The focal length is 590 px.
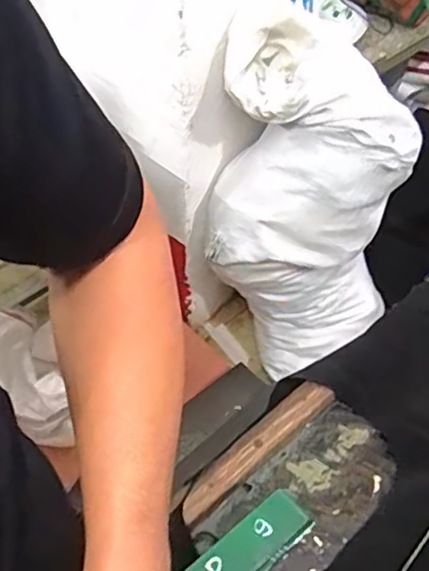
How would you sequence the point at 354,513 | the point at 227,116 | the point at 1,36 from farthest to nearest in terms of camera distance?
the point at 227,116 > the point at 354,513 > the point at 1,36

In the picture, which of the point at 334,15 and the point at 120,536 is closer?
the point at 120,536

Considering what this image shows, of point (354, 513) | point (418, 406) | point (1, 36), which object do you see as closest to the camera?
point (1, 36)

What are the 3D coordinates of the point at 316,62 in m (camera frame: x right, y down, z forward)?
(0.218, -0.479, 1.264)

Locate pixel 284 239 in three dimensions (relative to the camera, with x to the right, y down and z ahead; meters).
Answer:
(0.161, -0.105, 1.354)

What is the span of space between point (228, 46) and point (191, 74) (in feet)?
0.336

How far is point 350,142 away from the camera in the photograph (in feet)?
3.962

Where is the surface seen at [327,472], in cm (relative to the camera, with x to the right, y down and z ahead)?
(10.1, 16.8, 52.7)

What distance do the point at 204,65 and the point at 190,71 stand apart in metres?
0.032

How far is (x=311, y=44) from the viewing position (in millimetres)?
1200

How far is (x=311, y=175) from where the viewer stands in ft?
4.144

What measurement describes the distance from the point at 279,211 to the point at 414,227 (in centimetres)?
58.6

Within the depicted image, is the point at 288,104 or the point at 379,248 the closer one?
the point at 288,104

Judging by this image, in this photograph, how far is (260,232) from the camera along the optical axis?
1372 mm

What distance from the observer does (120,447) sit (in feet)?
1.056

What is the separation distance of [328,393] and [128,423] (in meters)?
0.282

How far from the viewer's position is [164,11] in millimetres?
1140

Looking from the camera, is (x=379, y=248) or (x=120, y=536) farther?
(x=379, y=248)

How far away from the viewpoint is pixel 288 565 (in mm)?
474

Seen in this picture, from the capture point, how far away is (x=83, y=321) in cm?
35.3

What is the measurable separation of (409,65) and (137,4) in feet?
3.702

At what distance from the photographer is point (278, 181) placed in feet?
4.290

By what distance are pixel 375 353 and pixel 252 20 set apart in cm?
87.4
